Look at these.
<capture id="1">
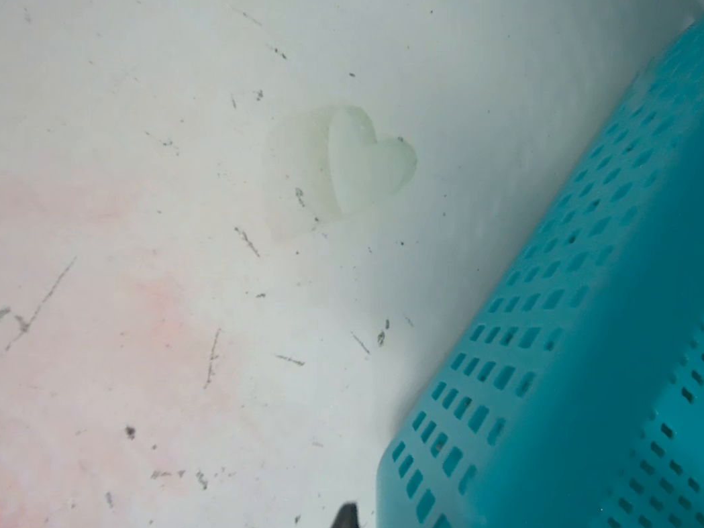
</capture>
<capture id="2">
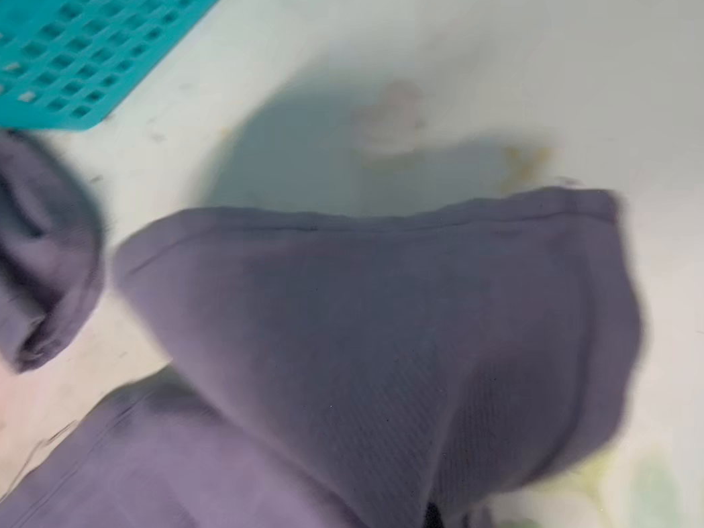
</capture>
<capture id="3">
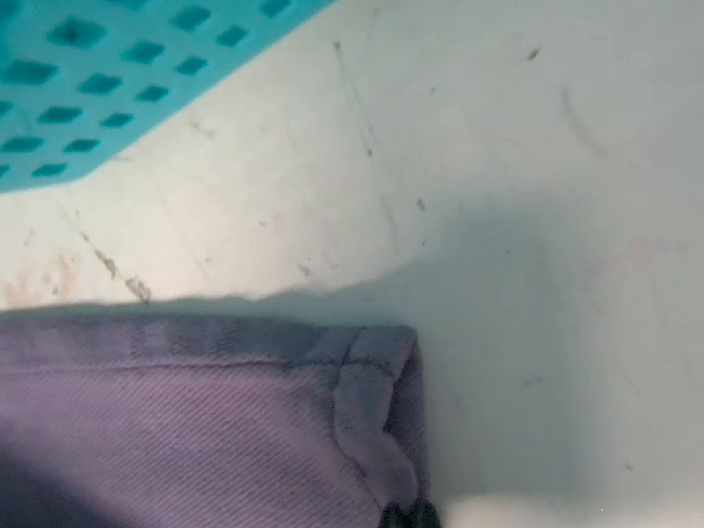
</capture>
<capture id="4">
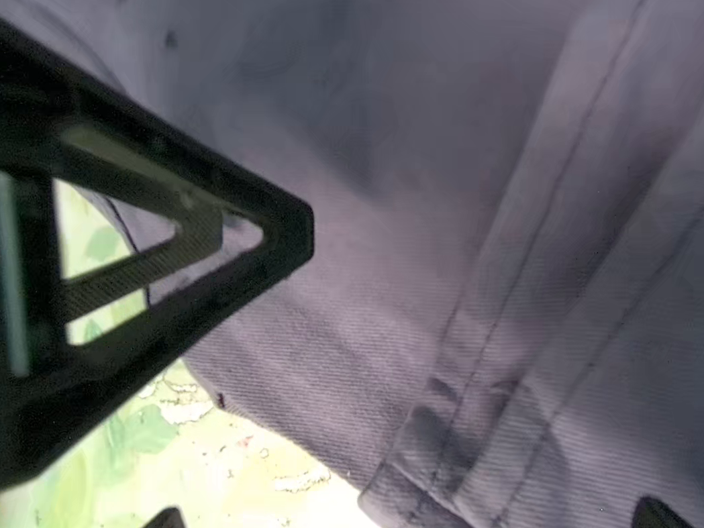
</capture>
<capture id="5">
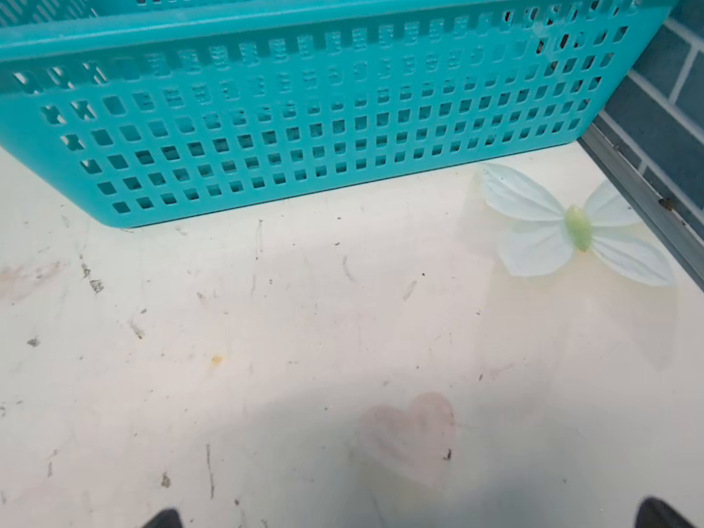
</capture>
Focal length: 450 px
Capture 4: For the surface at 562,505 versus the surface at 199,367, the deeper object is the surface at 199,367.
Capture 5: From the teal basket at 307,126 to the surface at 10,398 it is 15.9 centimeters.
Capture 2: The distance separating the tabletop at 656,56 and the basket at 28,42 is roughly 26.6 centimeters.
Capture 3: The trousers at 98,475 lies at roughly 13.0 centimeters from the camera.
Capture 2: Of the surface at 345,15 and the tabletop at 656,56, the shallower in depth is the tabletop at 656,56.
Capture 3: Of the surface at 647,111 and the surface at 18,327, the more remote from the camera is the surface at 18,327.
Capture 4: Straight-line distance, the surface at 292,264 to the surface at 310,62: 8.0 centimeters.
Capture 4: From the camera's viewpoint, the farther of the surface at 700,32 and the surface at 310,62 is the surface at 310,62.
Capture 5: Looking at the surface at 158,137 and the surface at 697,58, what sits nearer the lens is the surface at 158,137.
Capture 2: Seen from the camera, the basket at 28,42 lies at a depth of 21.3 centimeters.
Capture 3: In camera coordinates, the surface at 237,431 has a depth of 11.4 centimeters.
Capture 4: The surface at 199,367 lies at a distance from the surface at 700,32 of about 20.6 centimeters.
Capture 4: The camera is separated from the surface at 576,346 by 12.8 centimeters.
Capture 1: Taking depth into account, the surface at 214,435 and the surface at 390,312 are 7.0 centimeters apart.
